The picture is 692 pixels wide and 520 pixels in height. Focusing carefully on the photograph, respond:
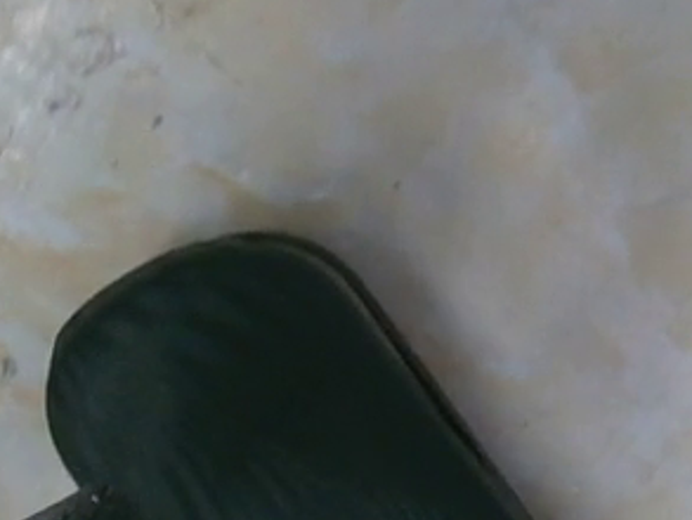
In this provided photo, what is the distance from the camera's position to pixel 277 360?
0.575 feet

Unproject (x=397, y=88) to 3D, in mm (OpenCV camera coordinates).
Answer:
(10, -31, 190)

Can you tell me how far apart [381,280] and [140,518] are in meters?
0.063

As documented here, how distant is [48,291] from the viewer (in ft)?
0.668

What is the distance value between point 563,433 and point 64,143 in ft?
0.371

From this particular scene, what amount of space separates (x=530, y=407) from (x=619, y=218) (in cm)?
4.3

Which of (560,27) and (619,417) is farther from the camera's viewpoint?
(619,417)

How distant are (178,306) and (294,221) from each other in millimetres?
33

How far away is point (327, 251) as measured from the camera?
0.199m

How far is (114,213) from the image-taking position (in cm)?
19.8

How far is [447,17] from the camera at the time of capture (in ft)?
0.611

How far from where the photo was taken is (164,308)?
175mm

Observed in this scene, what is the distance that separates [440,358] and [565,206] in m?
0.039

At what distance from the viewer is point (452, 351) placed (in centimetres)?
20.5

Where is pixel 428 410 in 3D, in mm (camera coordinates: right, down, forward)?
(15, 27, 181)

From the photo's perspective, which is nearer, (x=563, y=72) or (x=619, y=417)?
(x=563, y=72)

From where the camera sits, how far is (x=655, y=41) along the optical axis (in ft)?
0.610

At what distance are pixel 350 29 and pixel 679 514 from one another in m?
0.124

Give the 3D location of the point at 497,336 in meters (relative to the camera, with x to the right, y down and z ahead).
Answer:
(0.031, 0.016, 0.204)

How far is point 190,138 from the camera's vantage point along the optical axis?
0.194 m
